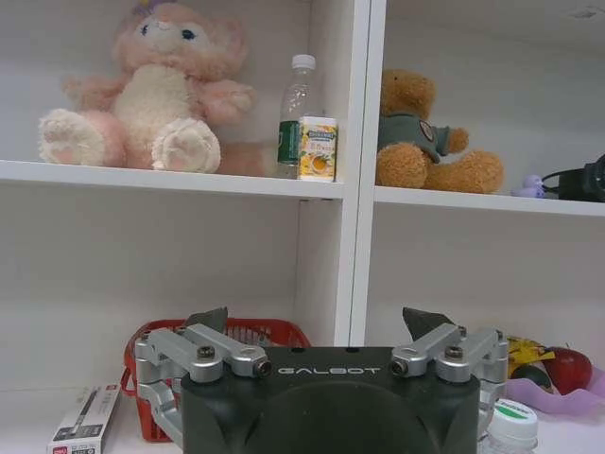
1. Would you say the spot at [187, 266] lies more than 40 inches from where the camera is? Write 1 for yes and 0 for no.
0
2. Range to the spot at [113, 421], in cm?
51.3
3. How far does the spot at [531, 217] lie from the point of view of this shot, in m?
0.752
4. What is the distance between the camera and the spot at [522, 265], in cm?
75.9
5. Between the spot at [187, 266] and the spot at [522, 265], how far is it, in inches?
26.1
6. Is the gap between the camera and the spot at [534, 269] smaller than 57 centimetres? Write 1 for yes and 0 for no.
0
